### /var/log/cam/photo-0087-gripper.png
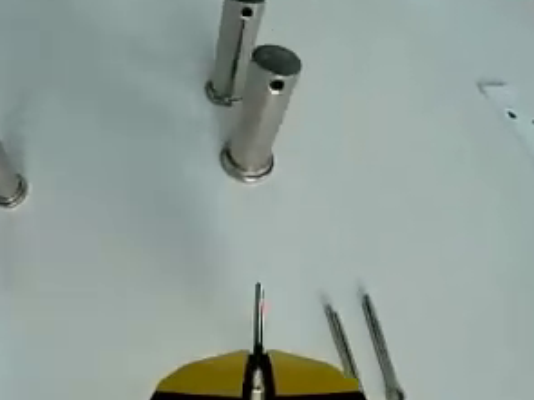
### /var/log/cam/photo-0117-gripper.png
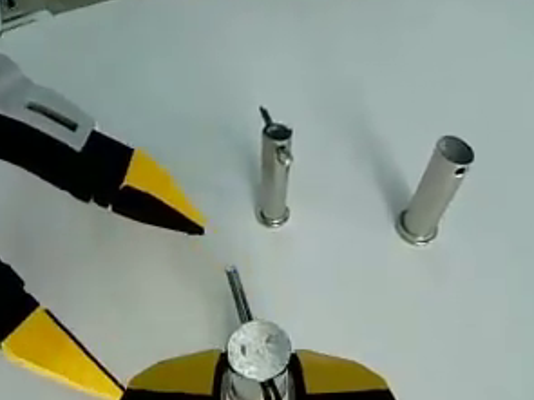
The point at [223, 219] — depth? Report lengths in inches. 8.5 inches or so.
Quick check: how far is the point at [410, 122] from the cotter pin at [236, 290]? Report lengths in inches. approx 7.2 inches
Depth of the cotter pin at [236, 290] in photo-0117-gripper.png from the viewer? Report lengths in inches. About 7.3 inches.
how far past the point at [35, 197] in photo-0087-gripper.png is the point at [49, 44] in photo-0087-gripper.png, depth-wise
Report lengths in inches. Roughly 2.1 inches.
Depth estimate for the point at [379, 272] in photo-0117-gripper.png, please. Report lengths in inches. 7.7 inches, roughly.
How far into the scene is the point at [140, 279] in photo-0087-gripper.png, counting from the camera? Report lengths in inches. Estimated at 5.8 inches.
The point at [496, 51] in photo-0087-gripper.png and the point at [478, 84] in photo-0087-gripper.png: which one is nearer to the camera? Closer: the point at [478, 84] in photo-0087-gripper.png
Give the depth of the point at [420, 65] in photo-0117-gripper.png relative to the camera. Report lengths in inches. The depth is 12.9 inches.
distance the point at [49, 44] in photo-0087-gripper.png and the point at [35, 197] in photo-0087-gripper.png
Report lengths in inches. Straight line: 4.8 inches.
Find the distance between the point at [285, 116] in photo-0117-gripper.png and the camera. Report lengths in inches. That's 10.7 inches.
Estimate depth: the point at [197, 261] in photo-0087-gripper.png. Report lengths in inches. 6.2 inches.
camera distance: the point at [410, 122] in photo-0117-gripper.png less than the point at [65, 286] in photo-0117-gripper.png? no
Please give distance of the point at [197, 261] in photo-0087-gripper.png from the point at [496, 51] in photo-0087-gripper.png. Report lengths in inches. roughly 15.7 inches
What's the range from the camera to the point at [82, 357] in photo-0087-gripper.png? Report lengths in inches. It's 4.9 inches away.
